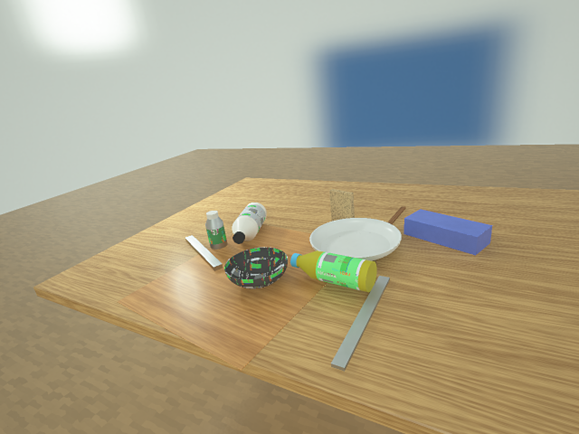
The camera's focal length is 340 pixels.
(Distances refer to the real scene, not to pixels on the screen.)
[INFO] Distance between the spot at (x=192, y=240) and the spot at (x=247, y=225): 0.17 metres
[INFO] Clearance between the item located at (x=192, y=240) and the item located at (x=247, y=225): 0.06 metres
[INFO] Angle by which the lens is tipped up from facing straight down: 68°
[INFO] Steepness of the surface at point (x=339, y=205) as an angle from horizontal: 90°
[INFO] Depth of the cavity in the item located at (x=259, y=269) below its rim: 0.04 metres
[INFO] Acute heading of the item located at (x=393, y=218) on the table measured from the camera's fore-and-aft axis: 37°
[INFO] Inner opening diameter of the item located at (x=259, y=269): 0.13 metres
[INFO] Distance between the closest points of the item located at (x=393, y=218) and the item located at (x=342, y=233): 0.02 metres
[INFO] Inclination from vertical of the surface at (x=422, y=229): 0°
